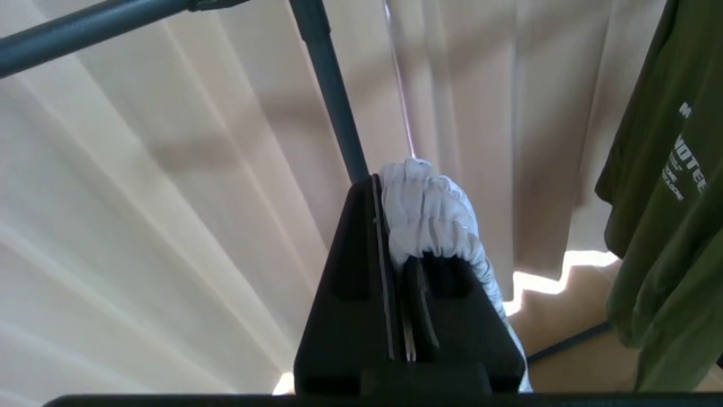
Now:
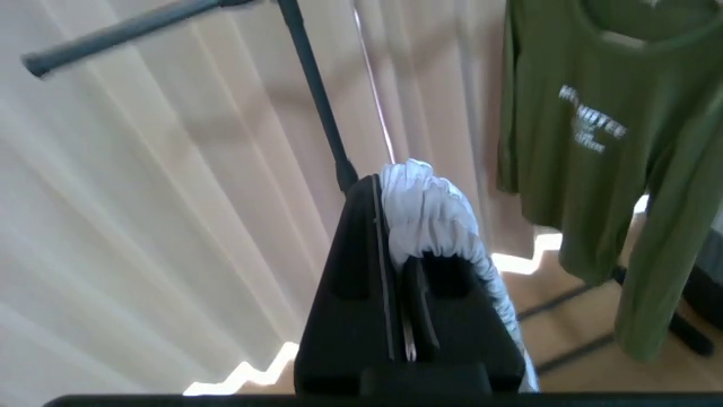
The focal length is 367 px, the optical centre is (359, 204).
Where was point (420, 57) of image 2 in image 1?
[464, 57]
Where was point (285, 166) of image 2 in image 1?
[286, 193]
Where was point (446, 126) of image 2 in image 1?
[486, 141]
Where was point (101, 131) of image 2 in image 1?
[37, 160]
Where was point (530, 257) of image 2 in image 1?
[559, 276]
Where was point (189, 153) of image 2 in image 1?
[161, 182]
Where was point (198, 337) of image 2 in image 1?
[184, 376]
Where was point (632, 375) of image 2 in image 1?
out of view
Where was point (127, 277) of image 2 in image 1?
[93, 323]
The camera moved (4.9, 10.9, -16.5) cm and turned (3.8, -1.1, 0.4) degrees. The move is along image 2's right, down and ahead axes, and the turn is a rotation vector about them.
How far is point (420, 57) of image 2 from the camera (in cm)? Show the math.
In image 1: (464, 57)
Lens distortion: small
Without the rotation = (464, 57) rotated by (-3.8, 1.1, -0.4) degrees = (468, 83)
Disparity in x = 468 − 420 = 48 px
Pixels from centre = 468 − 359 = 109 px
Depth = (focal length × move right − pixels from centre × move ahead) ÷ disparity = (367 × 4.9 − 109 × (-16.5)) ÷ 48 = (1798.3 − (-1798.5)) ÷ 48 = 3596.8 ÷ 48 = 74.9 cm
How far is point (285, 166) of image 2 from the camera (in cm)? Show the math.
In image 1: (286, 193)
Lens distortion: small
Without the rotation = (286, 193) rotated by (-3.8, 1.1, -0.4) degrees = (293, 218)
Disparity in y = 218 − 166 = 52 px
Pixels from centre = 218 − 204 = 14 px
Depth = (focal length × move down − pixels from centre × move ahead) ÷ disparity = (367 × 10.9 − 14 × (-16.5)) ÷ 52 = (4000.3 − (-231)) ÷ 52 = 4231.3 ÷ 52 = 81.4 cm
